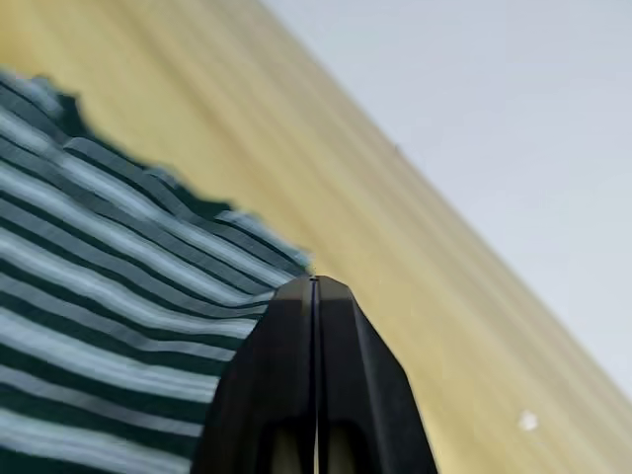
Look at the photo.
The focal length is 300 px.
Measured from the camera, the spot at (100, 273) is 16 cm away.
In this image, the depth of the spot at (567, 333) is roughly 60 cm.
The spot at (586, 83) and the spot at (100, 273) are 68 cm apart.
Along the camera's viewing axis, the spot at (158, 321) is 17 cm out.
